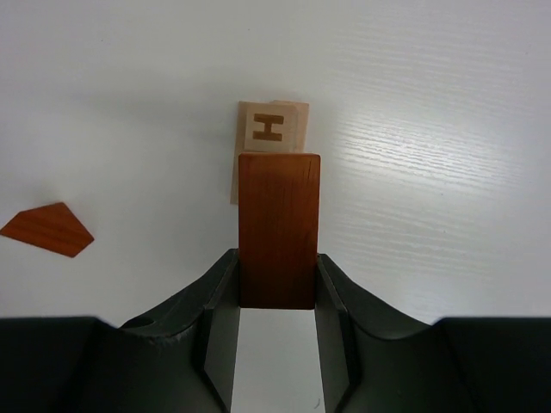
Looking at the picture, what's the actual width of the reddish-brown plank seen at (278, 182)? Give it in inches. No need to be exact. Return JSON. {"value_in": 1}
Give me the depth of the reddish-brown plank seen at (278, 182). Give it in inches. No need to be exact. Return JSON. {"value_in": 5}
